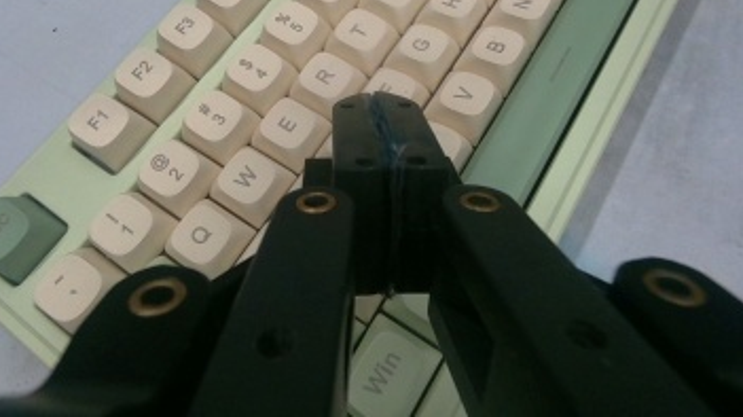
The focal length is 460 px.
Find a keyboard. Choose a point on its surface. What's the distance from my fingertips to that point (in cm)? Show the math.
Where the fingertips would meet: at (368, 143), depth ~ 10.8 cm
Keyboard: at (485, 11), depth ~ 14.4 cm
Forward = object depth - fingertip depth = 14.4 - 10.8 = 3.6 cm
Right of the fingertips ~ 3.9 cm
Down from the fingertips ~ -4.3 cm
Straight-line distance = sqrt(forward**2 + right**2 + down**2) = sqrt(3.6**2 + 3.9**2 + (-4.3)**2) = 6.8 cm
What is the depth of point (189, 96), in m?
0.140
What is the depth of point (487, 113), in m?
0.126
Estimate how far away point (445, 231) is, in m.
0.077
